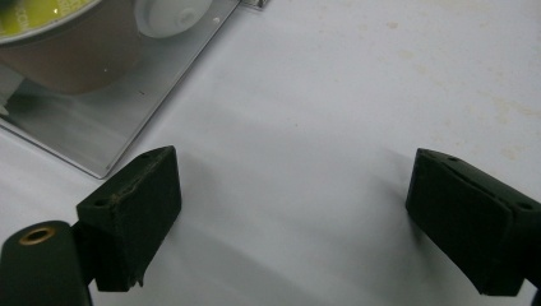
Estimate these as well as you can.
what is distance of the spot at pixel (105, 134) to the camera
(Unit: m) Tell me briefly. Depth: 0.141 m.
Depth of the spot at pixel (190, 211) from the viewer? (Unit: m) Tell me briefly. About 0.126 m.
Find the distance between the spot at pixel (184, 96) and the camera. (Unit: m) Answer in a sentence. I'd say 0.153 m.
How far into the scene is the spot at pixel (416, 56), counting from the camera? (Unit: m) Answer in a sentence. The spot at pixel (416, 56) sits about 0.168 m away.
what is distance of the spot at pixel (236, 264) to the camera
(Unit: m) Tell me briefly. 0.116 m or so.
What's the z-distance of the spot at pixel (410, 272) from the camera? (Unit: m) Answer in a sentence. The camera is 0.116 m from the spot at pixel (410, 272).
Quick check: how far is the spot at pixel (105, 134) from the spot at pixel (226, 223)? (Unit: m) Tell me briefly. Just about 0.079 m.
